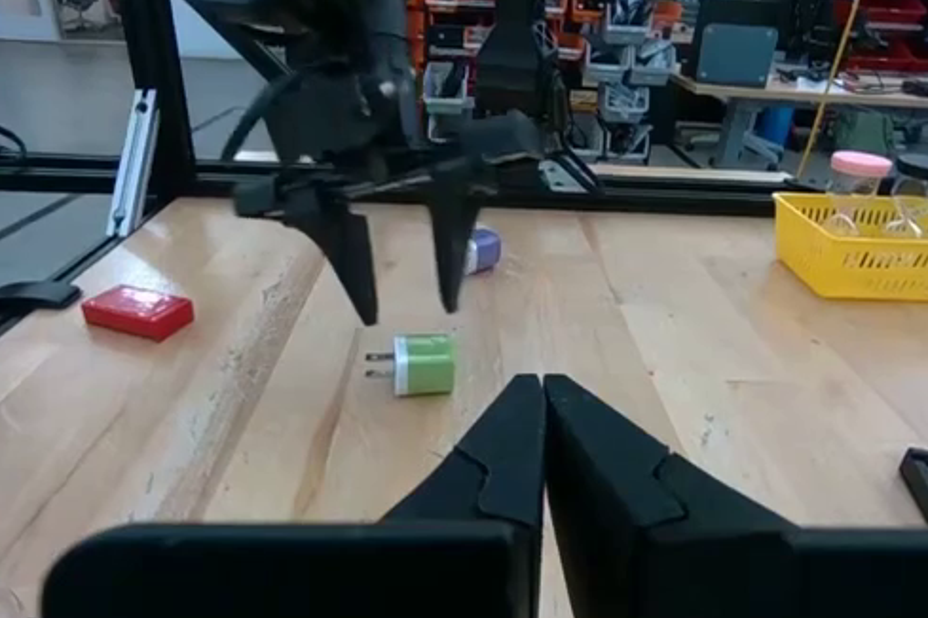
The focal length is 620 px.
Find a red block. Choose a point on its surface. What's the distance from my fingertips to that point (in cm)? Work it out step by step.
Where the fingertips would meet: at (538, 397), depth ≈ 10.9 cm
Red block: at (141, 311), depth ≈ 40.0 cm
Forward = object depth − fingertip depth = 40.0 − 10.9 = 29.1 cm
Right of the fingertips ≈ -23.2 cm
Down from the fingertips ≈ -0.6 cm
Total distance = √(forward² + right² + down²) = √(29.1² + (-23.2)² + (-0.6)²) = 37.2 cm
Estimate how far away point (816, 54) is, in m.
2.484
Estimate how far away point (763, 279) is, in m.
0.527
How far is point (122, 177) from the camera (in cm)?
55.9
